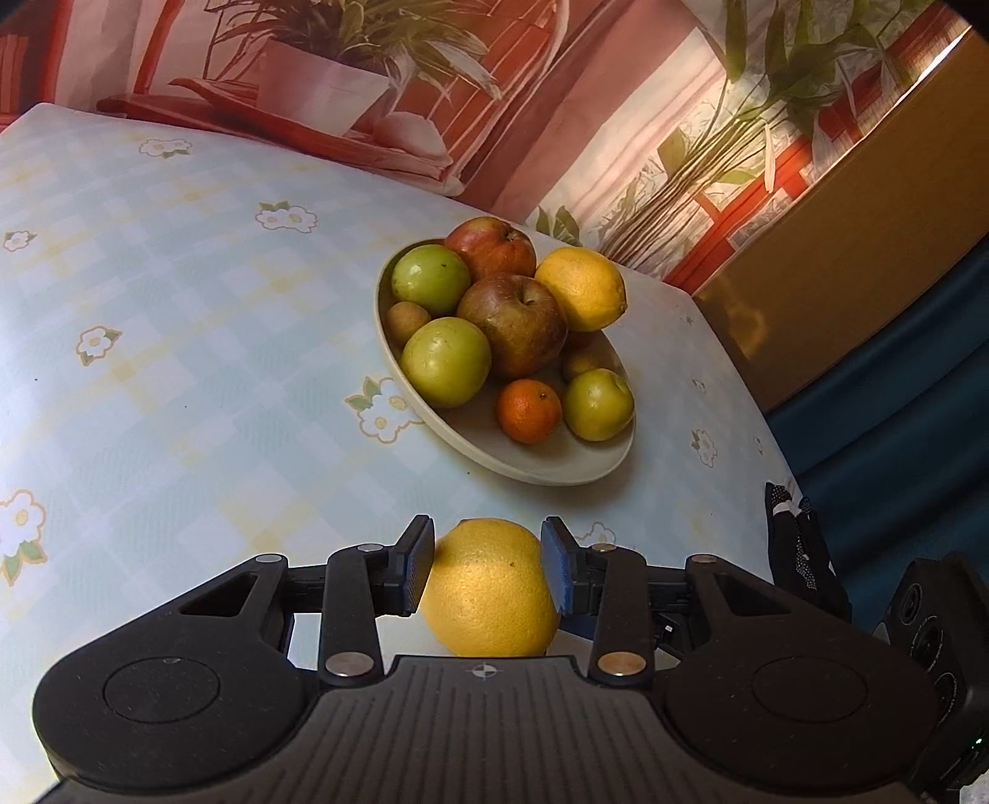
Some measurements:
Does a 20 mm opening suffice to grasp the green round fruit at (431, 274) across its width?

No.

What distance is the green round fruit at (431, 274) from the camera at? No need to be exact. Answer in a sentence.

The camera is separated from the green round fruit at (431, 274) by 26 cm.

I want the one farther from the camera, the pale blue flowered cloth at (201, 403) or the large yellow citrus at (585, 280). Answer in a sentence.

Of the pale blue flowered cloth at (201, 403) and the large yellow citrus at (585, 280), the one sitting further away is the large yellow citrus.

